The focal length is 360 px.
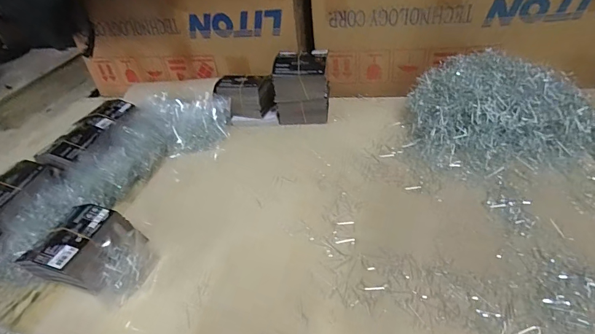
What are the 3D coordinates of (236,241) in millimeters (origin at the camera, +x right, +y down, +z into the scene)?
(-86, 105, 509)

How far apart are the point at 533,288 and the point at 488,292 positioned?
50mm

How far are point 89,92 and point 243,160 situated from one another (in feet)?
2.04

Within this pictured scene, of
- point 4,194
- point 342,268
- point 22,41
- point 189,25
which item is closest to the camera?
point 342,268

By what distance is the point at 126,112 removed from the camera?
73.4 centimetres

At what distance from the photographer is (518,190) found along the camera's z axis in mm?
529

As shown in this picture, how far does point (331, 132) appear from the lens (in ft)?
2.32

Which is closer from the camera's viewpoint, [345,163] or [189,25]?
[345,163]

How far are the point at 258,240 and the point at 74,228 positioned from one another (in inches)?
9.21

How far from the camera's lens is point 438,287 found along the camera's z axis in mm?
424

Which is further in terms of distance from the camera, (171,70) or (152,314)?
(171,70)

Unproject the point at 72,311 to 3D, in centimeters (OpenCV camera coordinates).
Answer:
(-27.5, 17.7, 44.0)

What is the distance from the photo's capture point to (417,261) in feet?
1.49

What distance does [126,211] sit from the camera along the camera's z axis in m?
0.60

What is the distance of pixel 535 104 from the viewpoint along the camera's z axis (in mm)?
562

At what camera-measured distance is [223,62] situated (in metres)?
0.84

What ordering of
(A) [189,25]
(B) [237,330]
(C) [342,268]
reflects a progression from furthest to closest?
(A) [189,25] > (C) [342,268] > (B) [237,330]

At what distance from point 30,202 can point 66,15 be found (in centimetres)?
43.3

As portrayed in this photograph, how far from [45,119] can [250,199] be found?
681 millimetres

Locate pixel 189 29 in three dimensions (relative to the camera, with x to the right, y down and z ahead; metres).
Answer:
(-0.242, -0.307, 0.805)

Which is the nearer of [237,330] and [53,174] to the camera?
[237,330]

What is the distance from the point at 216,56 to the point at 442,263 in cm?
65.3

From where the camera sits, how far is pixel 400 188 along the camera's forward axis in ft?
1.84
